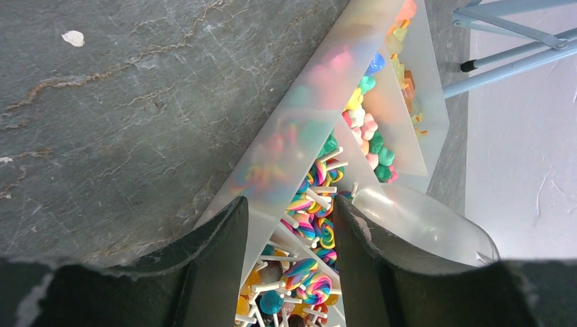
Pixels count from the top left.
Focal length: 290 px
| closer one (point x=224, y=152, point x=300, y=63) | Point x=224, y=152. |
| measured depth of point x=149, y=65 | 14.3 cm. |
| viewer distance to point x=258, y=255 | 13.9 cm. |
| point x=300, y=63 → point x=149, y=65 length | 11.2 cm. |
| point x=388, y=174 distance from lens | 30.6 cm. |
